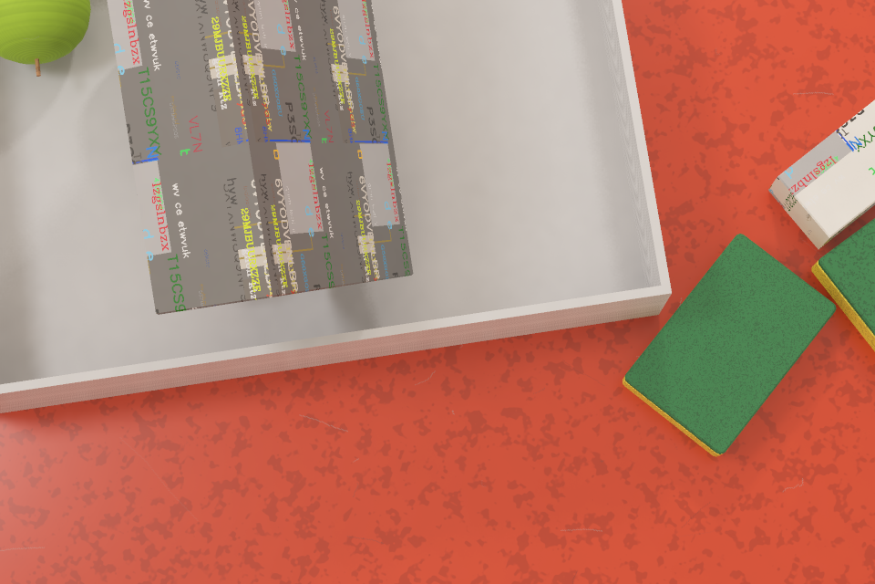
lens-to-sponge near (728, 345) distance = 962 mm
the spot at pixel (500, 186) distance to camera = 1004 mm
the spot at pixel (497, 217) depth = 1001 mm
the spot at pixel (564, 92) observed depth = 1013 mm
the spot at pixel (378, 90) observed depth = 946 mm
